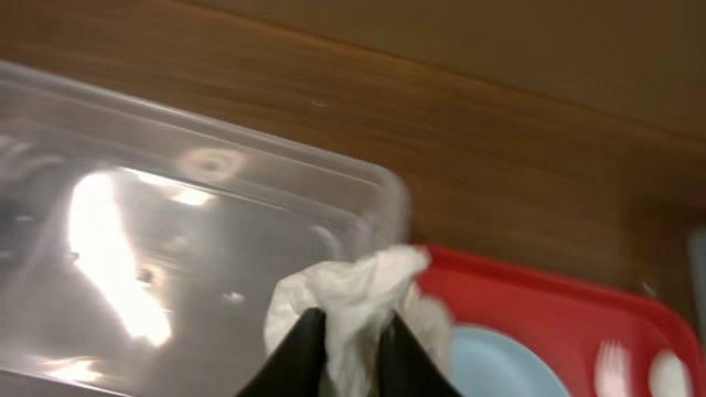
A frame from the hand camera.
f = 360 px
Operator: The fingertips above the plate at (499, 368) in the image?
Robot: Yes.
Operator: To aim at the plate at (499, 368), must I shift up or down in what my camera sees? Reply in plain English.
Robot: Should be down.
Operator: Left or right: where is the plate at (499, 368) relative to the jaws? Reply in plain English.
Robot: Right, as far as I can tell.
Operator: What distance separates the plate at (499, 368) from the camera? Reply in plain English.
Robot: It's roughly 28.4 cm from the lens.
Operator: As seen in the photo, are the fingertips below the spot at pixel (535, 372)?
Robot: No.
